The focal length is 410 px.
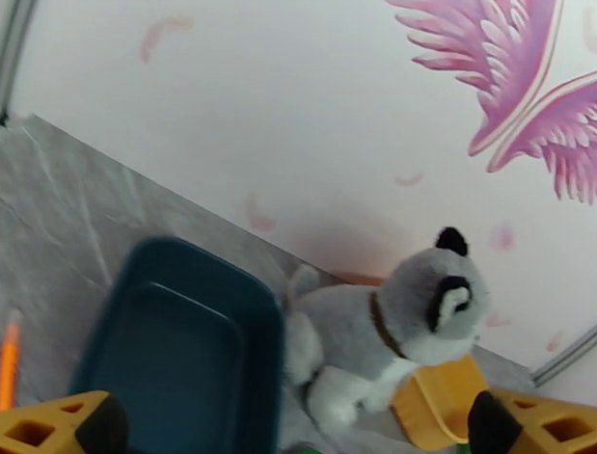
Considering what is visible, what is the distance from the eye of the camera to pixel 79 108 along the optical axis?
0.446 meters

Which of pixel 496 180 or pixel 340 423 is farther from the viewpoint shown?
pixel 496 180

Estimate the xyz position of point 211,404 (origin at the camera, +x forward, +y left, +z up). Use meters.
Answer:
(0.344, 0.081, -0.165)

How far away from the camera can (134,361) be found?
327 mm

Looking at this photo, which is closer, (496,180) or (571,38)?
(571,38)

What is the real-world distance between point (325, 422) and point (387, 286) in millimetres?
157

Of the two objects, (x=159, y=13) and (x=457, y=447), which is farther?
(x=457, y=447)

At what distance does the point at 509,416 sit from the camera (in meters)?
0.072

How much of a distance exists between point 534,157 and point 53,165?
623mm

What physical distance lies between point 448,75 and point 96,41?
41.6cm

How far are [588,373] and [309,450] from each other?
0.748 metres

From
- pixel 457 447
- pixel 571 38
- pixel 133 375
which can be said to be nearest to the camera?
pixel 133 375

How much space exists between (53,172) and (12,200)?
0.074 meters

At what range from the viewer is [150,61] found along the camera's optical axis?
414 millimetres

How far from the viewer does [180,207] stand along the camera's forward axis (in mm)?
507

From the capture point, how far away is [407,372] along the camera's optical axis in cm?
39.2

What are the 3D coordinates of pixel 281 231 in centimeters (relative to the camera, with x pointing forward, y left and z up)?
(55.8, 2.4, -0.7)

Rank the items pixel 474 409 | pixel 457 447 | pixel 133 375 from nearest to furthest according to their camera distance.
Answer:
pixel 474 409
pixel 133 375
pixel 457 447

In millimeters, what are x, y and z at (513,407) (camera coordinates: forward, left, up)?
(75, -49, -41)

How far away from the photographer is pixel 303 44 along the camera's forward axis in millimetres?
407

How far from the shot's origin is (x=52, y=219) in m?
0.371

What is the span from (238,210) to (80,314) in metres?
0.264

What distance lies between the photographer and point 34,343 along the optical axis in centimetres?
27.8
